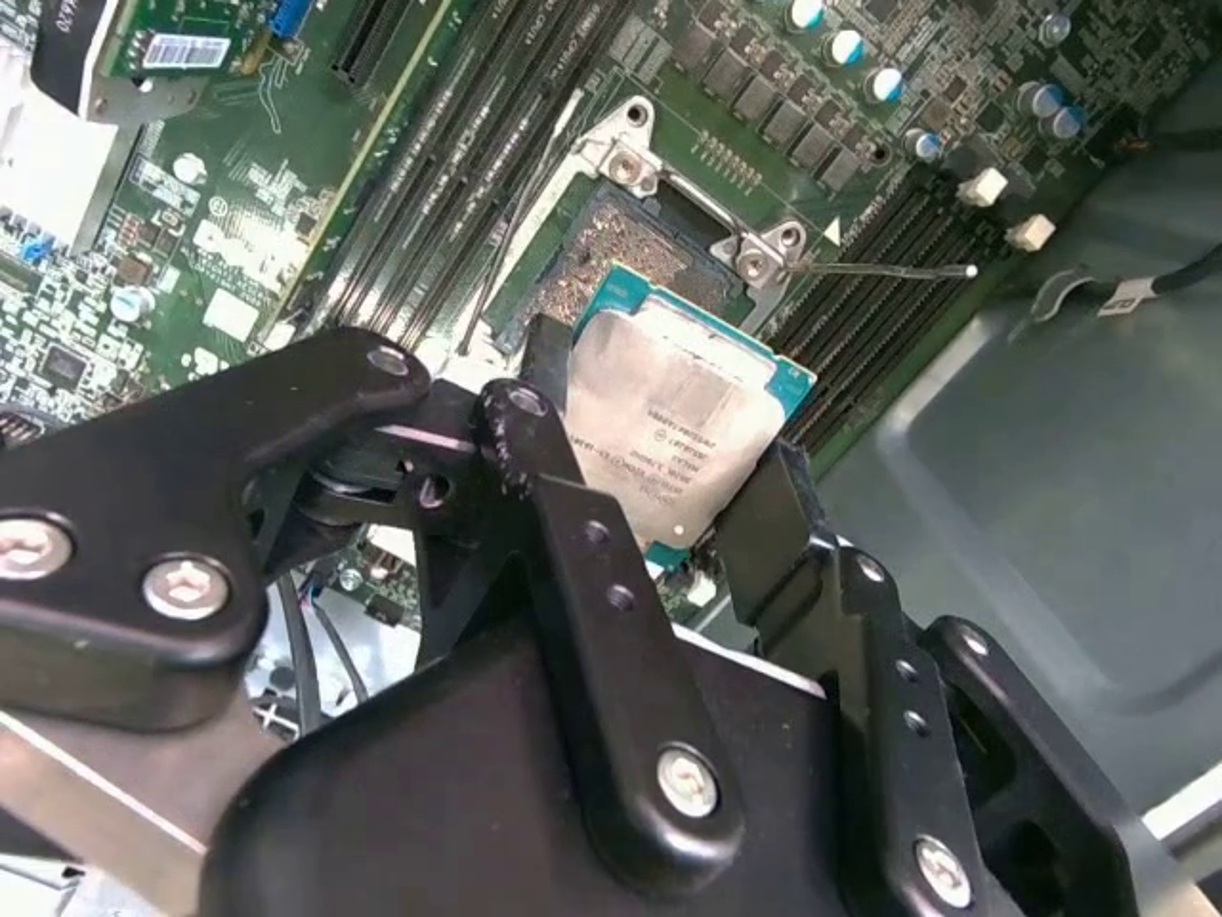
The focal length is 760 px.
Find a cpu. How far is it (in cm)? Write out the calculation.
Pixel: (692, 419)
Opposite edges: (567, 369), (748, 476)
Size in pixels = √((748 − 567)² + (476 − 369)²) = 210 px
True size ≈ 4.2 cm
Depth = focal length × true size ÷ size in pixels = 760 × 4.2 ÷ 210 = 15.2 cm
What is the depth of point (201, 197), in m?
0.213
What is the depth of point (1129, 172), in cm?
21.0
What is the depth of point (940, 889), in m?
0.066
